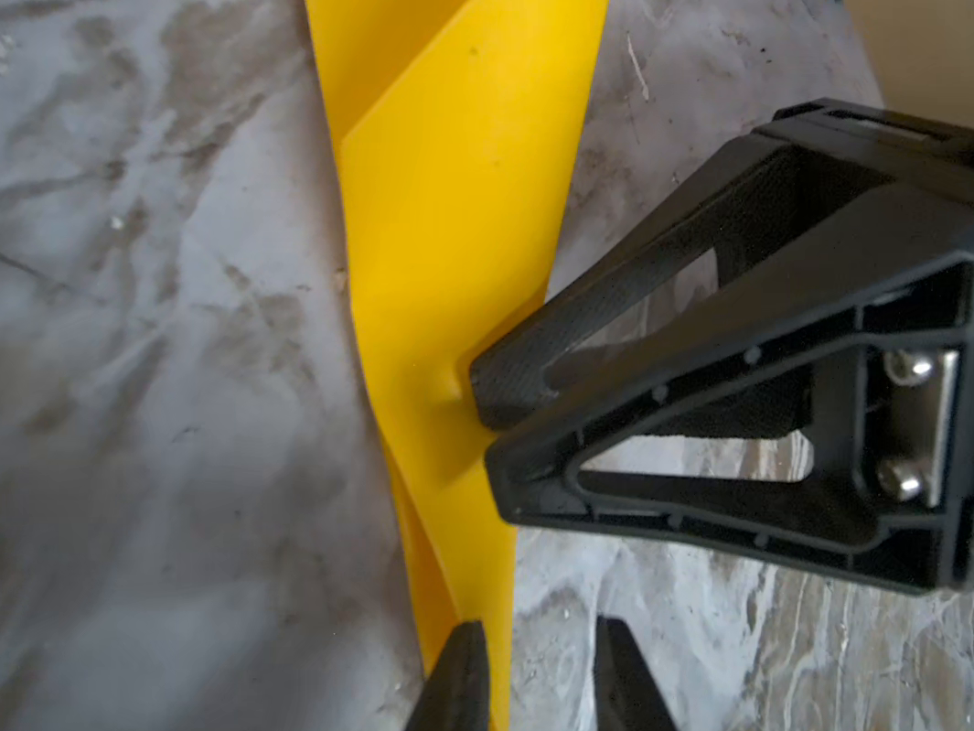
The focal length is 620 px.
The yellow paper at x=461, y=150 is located eight centimetres from the end effector's fingertips.
